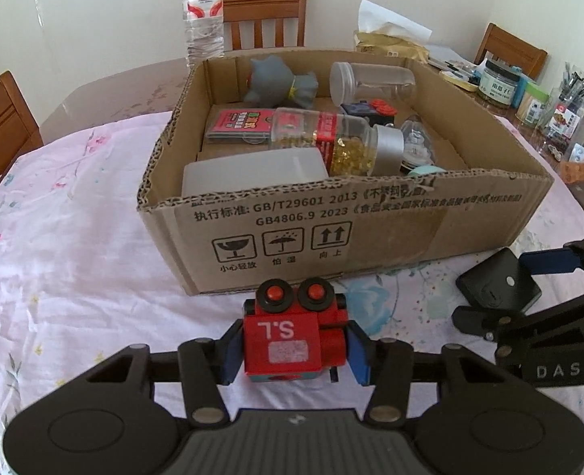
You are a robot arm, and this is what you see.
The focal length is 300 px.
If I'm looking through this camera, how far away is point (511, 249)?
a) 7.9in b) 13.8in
a
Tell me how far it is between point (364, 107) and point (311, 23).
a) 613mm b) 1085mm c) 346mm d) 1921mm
b
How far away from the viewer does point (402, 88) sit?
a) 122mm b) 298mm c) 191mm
b
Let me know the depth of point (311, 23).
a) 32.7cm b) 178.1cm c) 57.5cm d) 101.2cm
d
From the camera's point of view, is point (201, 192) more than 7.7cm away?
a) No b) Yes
b
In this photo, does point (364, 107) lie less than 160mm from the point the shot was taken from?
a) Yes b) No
b
